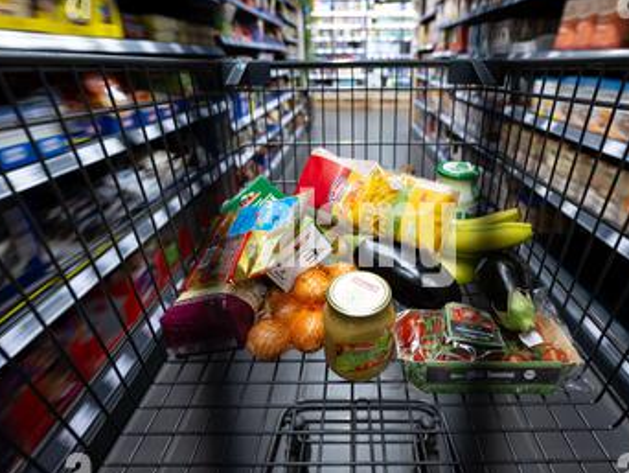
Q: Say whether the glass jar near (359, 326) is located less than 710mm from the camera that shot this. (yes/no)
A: Yes.
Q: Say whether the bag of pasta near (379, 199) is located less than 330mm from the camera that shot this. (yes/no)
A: No.
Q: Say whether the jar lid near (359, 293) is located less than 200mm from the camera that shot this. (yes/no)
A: No.
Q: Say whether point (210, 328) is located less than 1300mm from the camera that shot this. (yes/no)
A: Yes.
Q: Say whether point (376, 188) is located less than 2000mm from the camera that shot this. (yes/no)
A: Yes.
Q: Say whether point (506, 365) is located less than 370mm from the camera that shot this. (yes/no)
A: No.
